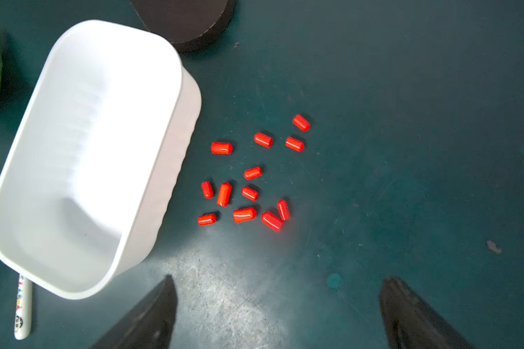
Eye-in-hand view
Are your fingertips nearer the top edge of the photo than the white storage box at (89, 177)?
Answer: No.
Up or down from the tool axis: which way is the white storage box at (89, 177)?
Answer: It's down.
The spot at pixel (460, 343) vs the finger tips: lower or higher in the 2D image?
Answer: In the 2D image, the spot at pixel (460, 343) appears lower than the finger tips.
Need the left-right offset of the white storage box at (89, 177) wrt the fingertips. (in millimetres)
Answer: Estimate: 243 mm left.
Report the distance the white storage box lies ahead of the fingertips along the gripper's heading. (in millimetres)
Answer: Still 204 mm.
